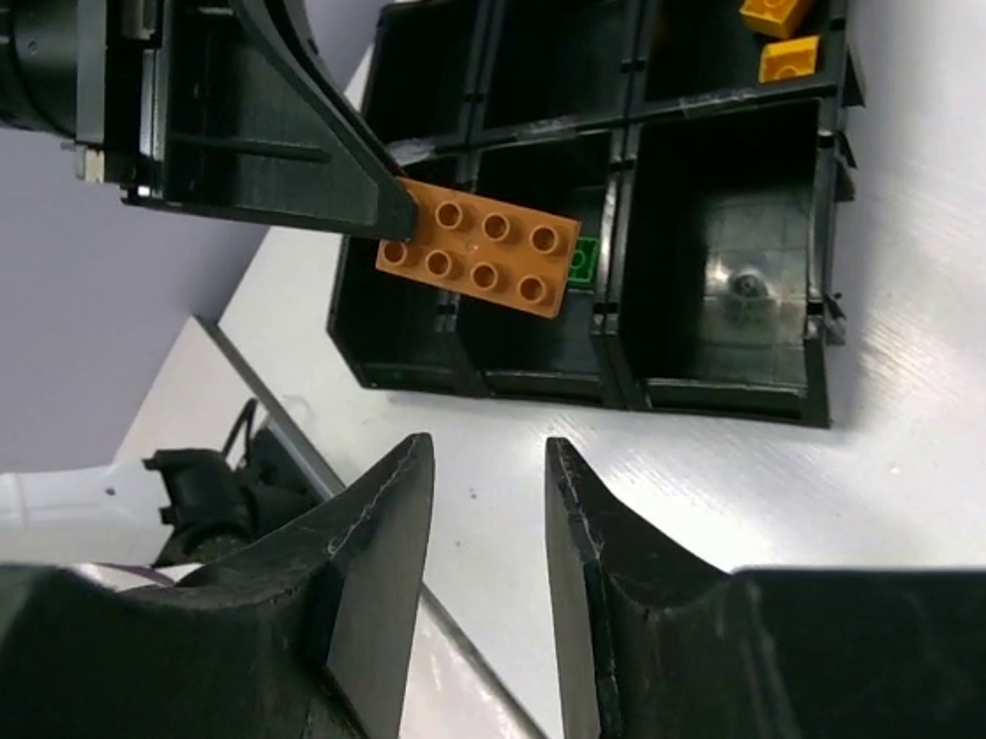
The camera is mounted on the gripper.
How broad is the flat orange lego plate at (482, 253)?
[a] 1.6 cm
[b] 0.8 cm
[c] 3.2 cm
[c] 3.2 cm

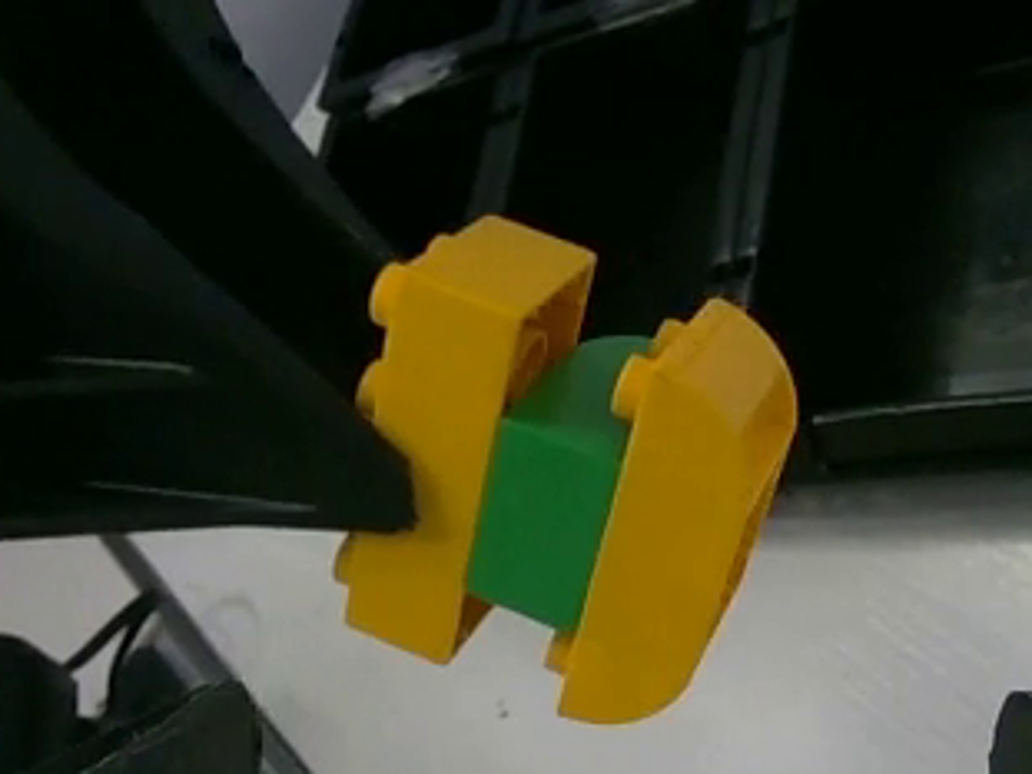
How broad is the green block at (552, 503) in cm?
1.8 cm.

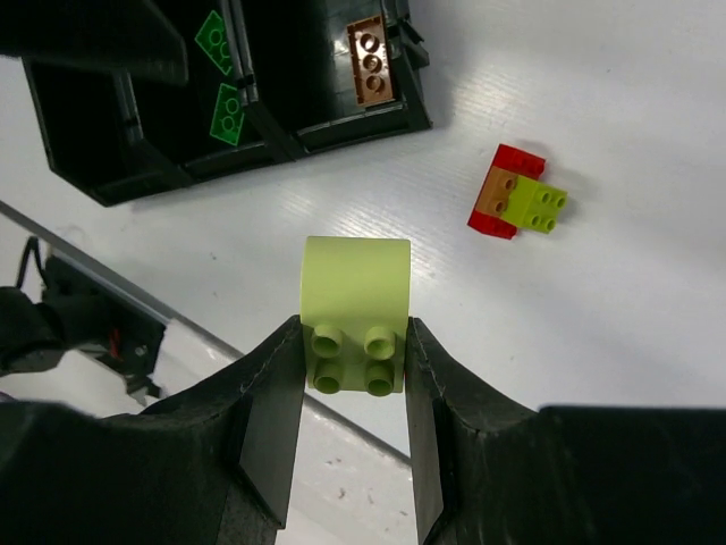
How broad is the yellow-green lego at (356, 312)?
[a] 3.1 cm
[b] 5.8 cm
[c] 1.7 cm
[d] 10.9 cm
[a] 3.1 cm

